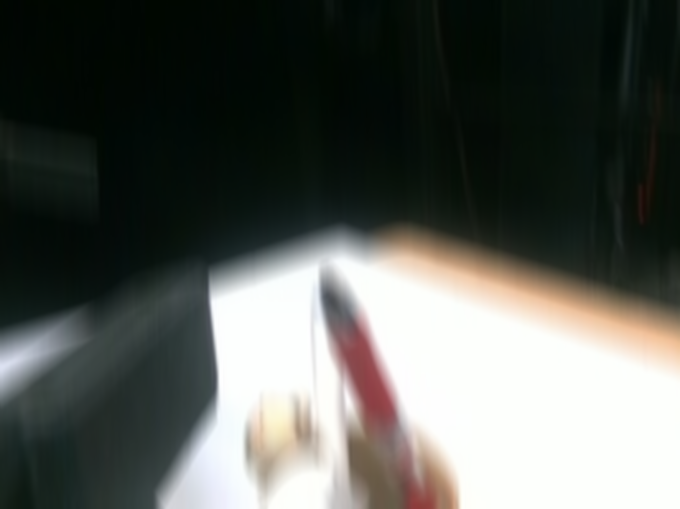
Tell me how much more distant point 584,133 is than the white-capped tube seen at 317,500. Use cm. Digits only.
126

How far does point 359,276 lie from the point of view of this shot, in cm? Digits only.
60

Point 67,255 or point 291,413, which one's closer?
point 291,413

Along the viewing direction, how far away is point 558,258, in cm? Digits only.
154

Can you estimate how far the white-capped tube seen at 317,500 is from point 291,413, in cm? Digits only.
4

